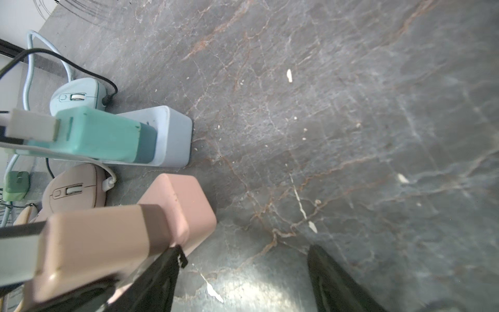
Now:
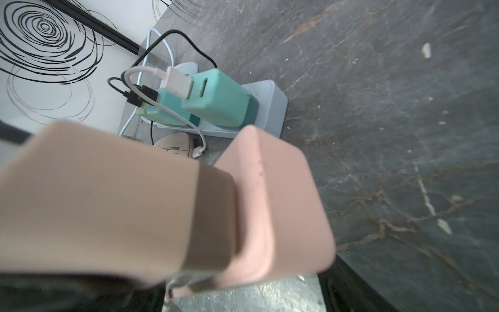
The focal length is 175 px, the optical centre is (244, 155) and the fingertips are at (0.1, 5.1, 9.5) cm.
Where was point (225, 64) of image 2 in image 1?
[130, 80]
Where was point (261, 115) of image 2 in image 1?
[160, 145]
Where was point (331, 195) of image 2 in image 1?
[236, 213]
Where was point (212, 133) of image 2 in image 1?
[117, 164]
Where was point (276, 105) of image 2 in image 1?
[177, 130]
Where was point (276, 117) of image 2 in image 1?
[179, 143]
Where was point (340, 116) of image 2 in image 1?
[235, 135]
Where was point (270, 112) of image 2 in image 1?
[169, 140]
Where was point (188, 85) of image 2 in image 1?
[51, 125]
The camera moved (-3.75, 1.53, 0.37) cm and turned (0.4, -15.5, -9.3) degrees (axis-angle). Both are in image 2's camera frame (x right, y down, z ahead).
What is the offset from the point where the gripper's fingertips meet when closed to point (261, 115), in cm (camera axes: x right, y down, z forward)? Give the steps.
Same point in image 1: (160, 145)
Lens distortion: small
With the camera's turn undone = (160, 145) rotated by (-0.4, 15.5, 9.3) degrees = (215, 138)
Shift in x = 215 − 261 = -46 px
Pixels from centre = 215 − 244 = -29 px
Depth = (focal length × move right − pixels from centre × move ahead) ÷ shift = (175 × (-3.75) − (-29) × 0.37) ÷ (-46) = (-656.25 − (-10.73)) ÷ (-46) = -645.52 ÷ (-46) = 14.0 cm
Right of the camera ≈ 1.4 cm
Down from the camera ≈ -2.9 cm
Offset = (right, down, depth) − fingertips = (1.4, -2.9, 14.0) − (0.1, 5.1, 9.5) = (1.3, -8.0, 4.5) cm
Would the fingertips close on that exact spot? no
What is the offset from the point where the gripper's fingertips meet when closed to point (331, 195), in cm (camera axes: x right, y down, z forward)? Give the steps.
Same point in image 1: (236, 213)
Lens distortion: small
With the camera's turn undone = (236, 213) rotated by (-0.4, 15.5, 9.3) degrees = (274, 217)
Shift in x = 274 − 331 = -57 px
Pixels from centre = 274 − 244 = 30 px
Depth = (focal length × move right − pixels from centre × move ahead) ÷ shift = (175 × (-3.75) − 30 × 0.37) ÷ (-57) = (-656.25 − 11.1) ÷ (-57) = -667.35 ÷ (-57) = 11.7 cm
Right of the camera = (x − centre x) × depth ÷ focal length = (331 − 244) × 11.7 ÷ 175 = 5.8 cm
Down from the camera = (y − centre y) × depth ÷ focal length = (195 − 155) × 11.7 ÷ 175 = 2.7 cm
Offset = (right, down, depth) − fingertips = (5.8, 2.7, 11.7) − (0.1, 5.1, 9.5) = (5.7, -2.4, 2.2) cm
Would the fingertips close on that exact spot? no
